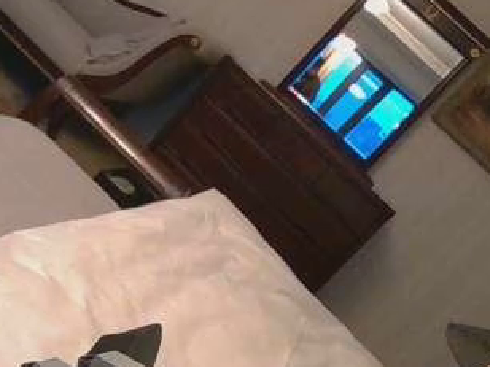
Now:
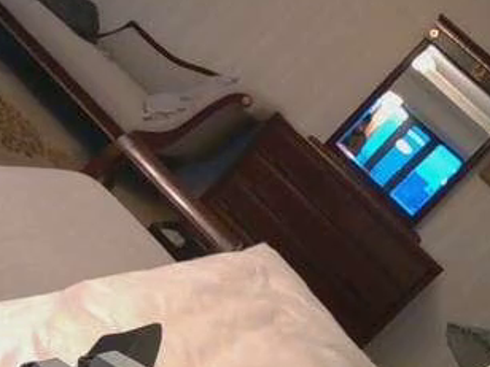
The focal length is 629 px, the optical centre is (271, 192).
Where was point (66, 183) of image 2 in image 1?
[6, 131]
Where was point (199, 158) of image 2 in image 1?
[146, 102]
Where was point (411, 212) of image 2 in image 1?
[364, 156]
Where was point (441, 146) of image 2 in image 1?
[394, 90]
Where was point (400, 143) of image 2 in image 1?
[353, 88]
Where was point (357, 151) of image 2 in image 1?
[310, 96]
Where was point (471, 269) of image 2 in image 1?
[423, 212]
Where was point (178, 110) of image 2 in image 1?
[124, 53]
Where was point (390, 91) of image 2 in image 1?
[343, 34]
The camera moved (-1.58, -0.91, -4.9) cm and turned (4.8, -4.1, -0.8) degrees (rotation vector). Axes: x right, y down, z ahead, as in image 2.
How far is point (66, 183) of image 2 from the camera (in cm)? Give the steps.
Same point in image 1: (6, 131)
Lens distortion: small
Corrected for the turn = (6, 131) rotated by (-4.8, 4.1, 0.8) degrees = (59, 182)
Shift in x = 59 - 66 = -7 px, too small to triangulate
Depth ≈ 159.1 cm
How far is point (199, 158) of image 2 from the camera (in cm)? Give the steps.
Same point in image 1: (146, 102)
Lens distortion: small
Corrected for the turn = (146, 102) rotated by (-4.8, 4.1, 0.8) degrees = (194, 155)
Shift in x = 194 - 199 = -5 px, too small to triangulate
Depth ≈ 350.8 cm
